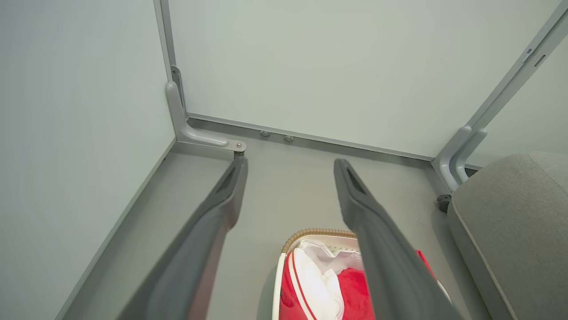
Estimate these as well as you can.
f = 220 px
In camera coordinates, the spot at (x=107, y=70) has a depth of 34.2 cm.
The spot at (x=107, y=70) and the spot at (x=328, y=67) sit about 50.9 cm from each other.
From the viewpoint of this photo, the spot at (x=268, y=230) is 57.6 cm away.
